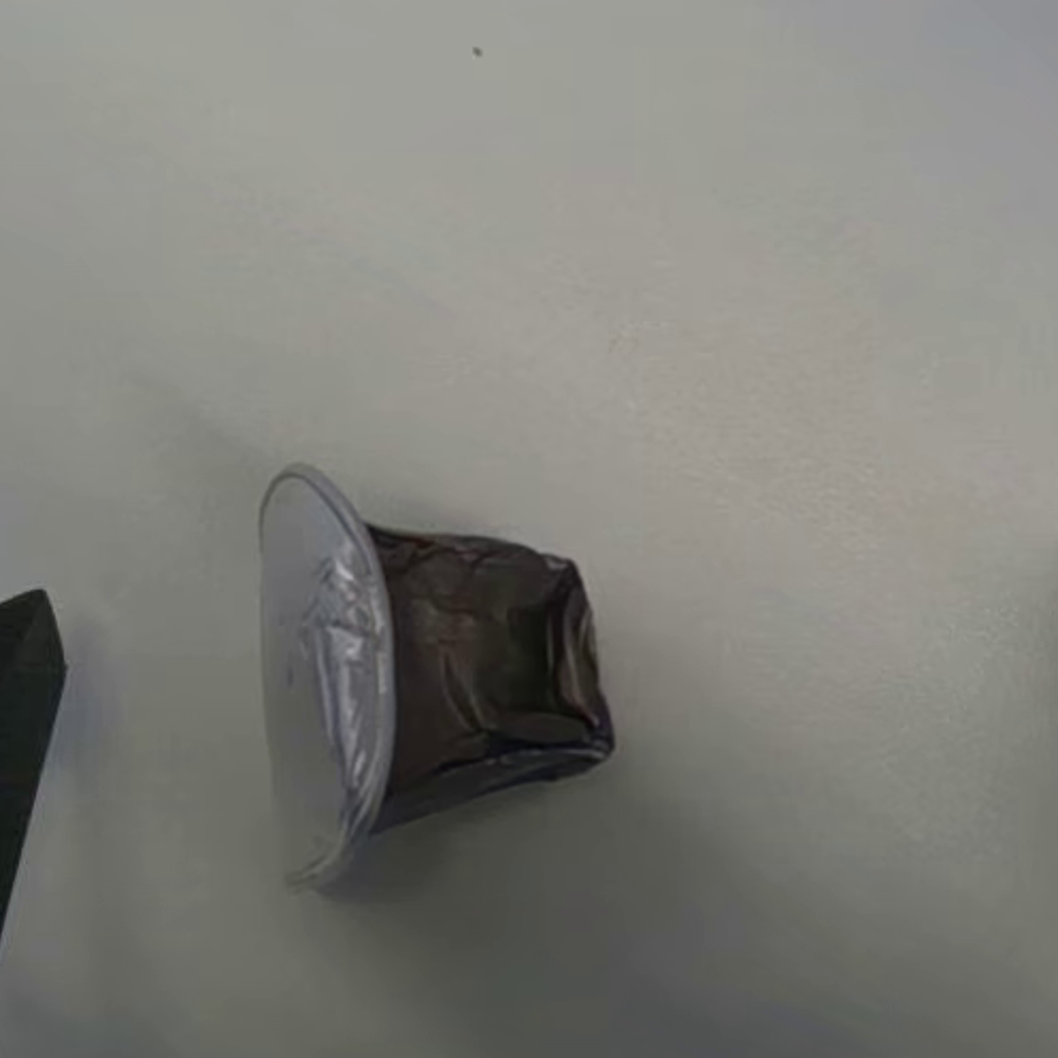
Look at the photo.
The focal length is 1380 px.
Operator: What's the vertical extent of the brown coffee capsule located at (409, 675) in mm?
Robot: 21 mm.
